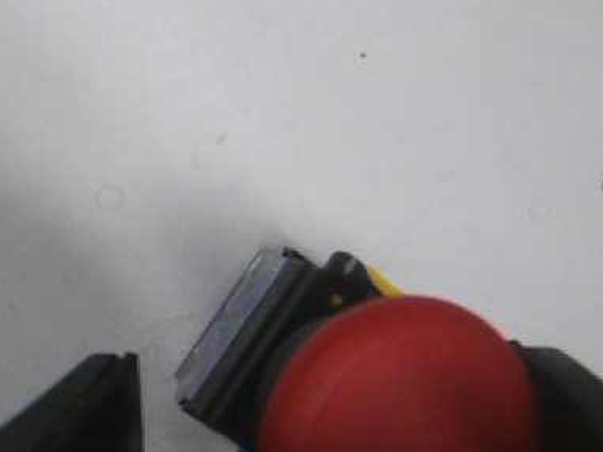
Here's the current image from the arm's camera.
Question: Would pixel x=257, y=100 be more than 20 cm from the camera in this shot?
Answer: No

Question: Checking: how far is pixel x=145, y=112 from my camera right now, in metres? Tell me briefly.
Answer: The range from the camera to pixel x=145, y=112 is 0.158 m.

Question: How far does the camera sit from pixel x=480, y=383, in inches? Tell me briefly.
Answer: Measured from the camera, pixel x=480, y=383 is 4.0 in away.

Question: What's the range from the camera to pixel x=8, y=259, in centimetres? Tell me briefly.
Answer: Pixel x=8, y=259 lies at roughly 15.1 cm from the camera.

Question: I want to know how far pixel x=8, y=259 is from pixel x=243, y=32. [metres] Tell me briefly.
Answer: Pixel x=243, y=32 lies at a distance from pixel x=8, y=259 of about 0.066 m.

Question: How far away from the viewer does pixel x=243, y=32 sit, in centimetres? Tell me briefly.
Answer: Seen from the camera, pixel x=243, y=32 lies at a depth of 16.4 cm.

